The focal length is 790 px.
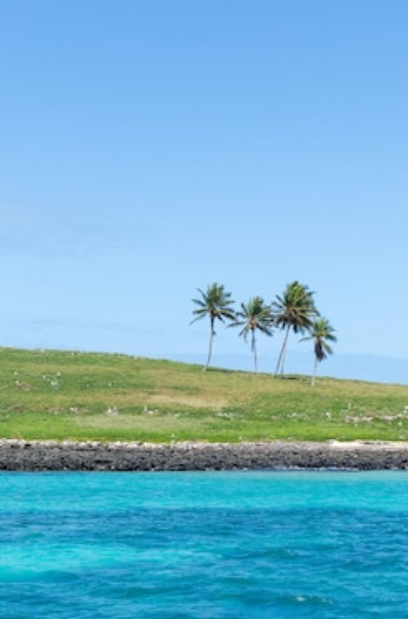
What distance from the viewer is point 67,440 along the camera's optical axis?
75.5 m

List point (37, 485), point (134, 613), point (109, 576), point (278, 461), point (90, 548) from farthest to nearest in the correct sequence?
point (278, 461), point (37, 485), point (90, 548), point (109, 576), point (134, 613)

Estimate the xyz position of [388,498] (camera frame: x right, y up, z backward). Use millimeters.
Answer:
(11904, -12237, -49795)

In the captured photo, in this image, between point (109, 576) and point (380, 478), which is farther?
point (380, 478)

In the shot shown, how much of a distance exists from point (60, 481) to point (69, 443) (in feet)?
57.1

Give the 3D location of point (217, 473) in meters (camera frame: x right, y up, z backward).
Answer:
(1.05, -13.04, -61.89)

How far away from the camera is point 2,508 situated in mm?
44276

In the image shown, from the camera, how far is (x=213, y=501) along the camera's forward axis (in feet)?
157

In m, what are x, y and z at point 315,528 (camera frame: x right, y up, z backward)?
(5.56, -10.97, -38.67)

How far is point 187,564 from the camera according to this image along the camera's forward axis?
29.8 m

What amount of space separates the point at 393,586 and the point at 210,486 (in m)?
29.6

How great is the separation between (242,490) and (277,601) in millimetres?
29513

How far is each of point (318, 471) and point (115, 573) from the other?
37.4m

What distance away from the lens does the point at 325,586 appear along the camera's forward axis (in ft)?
84.4

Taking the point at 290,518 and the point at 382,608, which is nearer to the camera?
the point at 382,608

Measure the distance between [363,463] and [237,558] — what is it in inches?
1469

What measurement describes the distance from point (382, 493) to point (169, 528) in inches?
763

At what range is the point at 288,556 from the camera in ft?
103

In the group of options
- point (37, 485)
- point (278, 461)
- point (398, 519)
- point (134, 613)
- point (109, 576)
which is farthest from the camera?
point (278, 461)

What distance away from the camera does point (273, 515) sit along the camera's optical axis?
141 ft

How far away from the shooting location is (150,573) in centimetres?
2834

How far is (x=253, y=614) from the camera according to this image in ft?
72.9

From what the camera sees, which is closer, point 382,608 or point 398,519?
point 382,608
